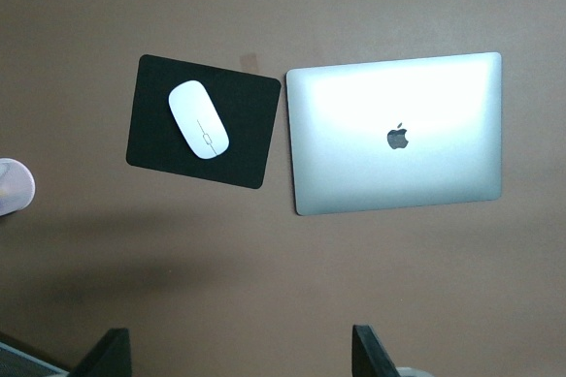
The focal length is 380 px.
1. To get the silver-grey laptop straight ahead of the gripper, up or down in its camera view?
up
2. Would the hand remain short of the silver-grey laptop following a 70cm forward move along its axis?
Nope.
3. From the jaws, how far left or right is the silver-grey laptop, in centimeters? Number only. Count right as positive.
18.7
